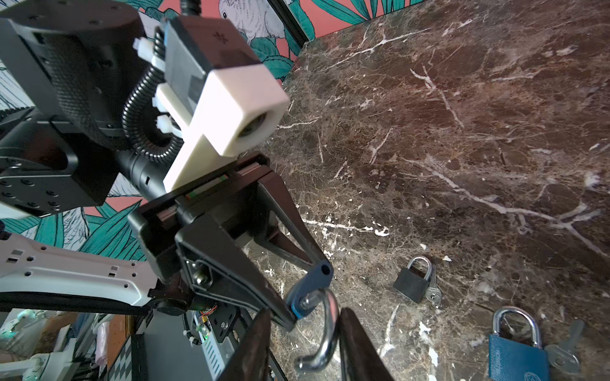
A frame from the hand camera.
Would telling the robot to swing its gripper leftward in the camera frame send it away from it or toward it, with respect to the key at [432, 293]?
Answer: Away from it.
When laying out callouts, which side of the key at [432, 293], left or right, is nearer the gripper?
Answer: Left.
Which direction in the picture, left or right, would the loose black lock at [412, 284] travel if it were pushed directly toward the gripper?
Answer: Left.
